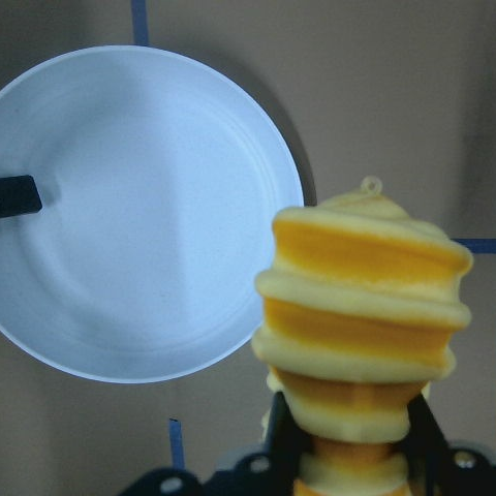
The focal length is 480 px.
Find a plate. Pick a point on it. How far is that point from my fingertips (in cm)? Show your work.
Where the fingertips would meet: at (347, 421), depth ≈ 16.0 cm
Plate: at (163, 173), depth ≈ 33.1 cm
Forward = object depth − fingertip depth = 33.1 − 16.0 = 17.1 cm
Right of the fingertips ≈ -11.4 cm
Down from the fingertips ≈ -10.9 cm
Distance = √(forward² + right² + down²) = √(17.1² + (-11.4)² + (-10.9)²) = 23.3 cm
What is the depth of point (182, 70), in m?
0.30
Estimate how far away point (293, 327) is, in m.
0.13
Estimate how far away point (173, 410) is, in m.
0.37
